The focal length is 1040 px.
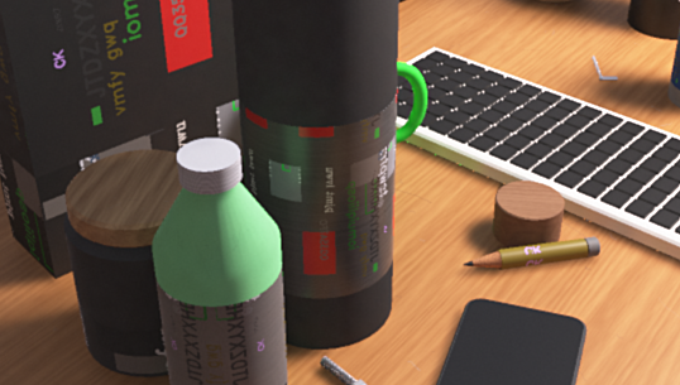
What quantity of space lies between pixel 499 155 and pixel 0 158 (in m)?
0.351

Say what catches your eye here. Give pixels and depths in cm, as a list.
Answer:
- keyboard (613,168): 76.0 cm
- bolt (345,378): 59.9 cm

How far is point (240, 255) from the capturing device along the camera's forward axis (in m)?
0.504

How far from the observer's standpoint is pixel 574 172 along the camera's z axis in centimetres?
75.9

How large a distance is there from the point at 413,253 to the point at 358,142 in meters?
0.172

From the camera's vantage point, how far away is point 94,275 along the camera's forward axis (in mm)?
569

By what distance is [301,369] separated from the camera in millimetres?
616

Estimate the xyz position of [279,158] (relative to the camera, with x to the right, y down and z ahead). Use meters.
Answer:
(-0.032, -0.018, 0.558)

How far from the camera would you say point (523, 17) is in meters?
1.019

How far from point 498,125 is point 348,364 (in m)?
0.276

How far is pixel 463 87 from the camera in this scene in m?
0.864

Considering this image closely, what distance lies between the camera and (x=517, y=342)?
620mm

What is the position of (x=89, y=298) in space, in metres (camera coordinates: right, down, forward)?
(-0.139, 0.059, 0.584)

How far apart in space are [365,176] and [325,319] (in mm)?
99

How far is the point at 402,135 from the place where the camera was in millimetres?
781
